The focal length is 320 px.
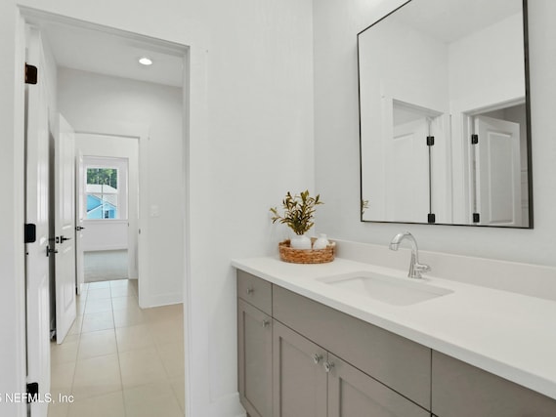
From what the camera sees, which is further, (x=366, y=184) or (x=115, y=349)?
(x=115, y=349)

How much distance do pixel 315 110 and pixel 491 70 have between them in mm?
1055

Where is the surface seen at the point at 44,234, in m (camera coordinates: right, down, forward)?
(-1.28, 0.14, 1.77)

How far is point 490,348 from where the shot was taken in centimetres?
66

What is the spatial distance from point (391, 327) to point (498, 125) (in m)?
0.86

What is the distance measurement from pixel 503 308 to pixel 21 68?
2.01m

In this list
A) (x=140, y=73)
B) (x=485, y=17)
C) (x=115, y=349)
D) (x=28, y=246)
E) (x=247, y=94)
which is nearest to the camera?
(x=485, y=17)

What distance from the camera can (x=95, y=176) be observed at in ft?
26.8

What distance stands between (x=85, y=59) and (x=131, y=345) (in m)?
2.75

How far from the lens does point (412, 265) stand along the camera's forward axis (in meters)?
1.33

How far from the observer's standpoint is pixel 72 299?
3.28m

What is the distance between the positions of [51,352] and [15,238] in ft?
5.85

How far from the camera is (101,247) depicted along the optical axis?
8180mm

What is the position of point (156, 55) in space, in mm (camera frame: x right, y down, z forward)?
(-1164, -1476, 3113)

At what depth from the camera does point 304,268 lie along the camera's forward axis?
158 cm

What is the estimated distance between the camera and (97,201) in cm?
831

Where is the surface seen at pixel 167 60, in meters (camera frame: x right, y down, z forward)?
(-1.09, -1.47, 3.20)

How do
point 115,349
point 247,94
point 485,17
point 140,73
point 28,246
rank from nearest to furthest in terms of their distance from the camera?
point 485,17, point 28,246, point 247,94, point 115,349, point 140,73

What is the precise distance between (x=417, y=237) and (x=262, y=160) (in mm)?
934

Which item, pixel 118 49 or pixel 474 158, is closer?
pixel 474 158

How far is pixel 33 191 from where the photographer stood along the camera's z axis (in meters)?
1.46

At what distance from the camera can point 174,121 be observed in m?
3.93

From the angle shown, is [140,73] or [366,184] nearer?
[366,184]
